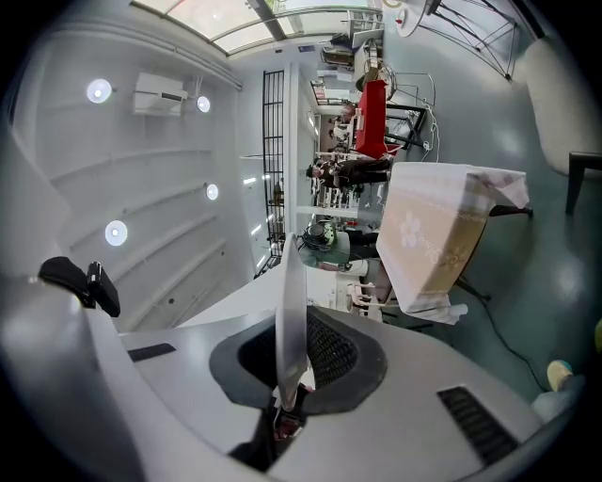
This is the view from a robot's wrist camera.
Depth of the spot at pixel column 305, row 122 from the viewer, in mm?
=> 4663
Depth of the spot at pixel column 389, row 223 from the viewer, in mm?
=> 805
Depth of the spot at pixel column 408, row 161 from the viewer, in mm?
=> 1523
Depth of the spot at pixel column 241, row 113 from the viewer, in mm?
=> 4158
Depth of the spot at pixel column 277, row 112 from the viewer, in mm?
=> 3891
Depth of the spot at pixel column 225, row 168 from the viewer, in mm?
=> 5250
